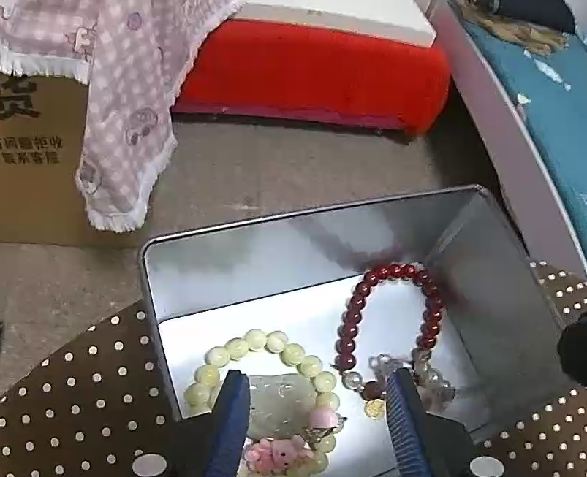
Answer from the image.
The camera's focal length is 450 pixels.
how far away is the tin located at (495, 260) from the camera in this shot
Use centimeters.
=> 18 cm
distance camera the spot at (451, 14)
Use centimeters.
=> 119 cm
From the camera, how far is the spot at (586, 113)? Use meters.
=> 1.00 m
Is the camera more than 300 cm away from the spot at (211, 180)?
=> No
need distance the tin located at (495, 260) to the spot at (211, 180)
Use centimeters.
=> 102 cm
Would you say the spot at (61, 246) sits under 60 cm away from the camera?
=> No
